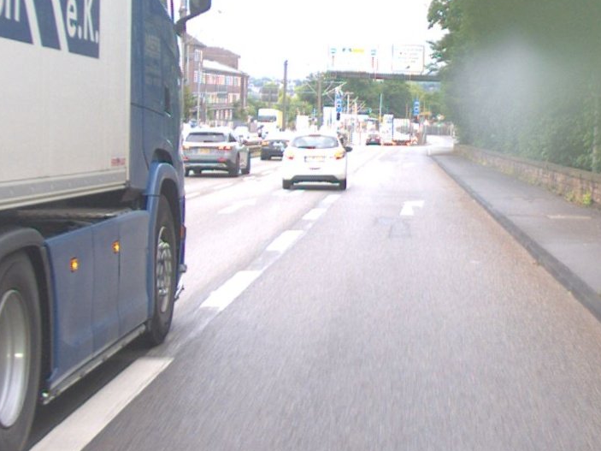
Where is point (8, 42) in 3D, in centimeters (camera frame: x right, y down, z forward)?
(-123, -74, 599)

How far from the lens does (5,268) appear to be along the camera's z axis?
6.22 metres

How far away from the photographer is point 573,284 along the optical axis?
534 inches

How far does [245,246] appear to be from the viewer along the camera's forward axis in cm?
1863

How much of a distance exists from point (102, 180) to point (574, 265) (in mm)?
8746

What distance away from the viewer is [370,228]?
72.6ft

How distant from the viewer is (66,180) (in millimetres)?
6979

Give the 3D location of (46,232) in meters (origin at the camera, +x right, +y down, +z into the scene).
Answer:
(-1.35, 0.03, 7.59)

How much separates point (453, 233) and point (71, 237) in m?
14.2

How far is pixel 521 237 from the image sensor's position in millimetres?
19683

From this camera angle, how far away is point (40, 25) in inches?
253

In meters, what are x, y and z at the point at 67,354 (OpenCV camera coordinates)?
(-1.18, 0.62, 7.29)

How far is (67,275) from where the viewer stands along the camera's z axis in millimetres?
7226

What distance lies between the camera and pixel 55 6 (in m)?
6.68

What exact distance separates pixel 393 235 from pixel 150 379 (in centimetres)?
1244
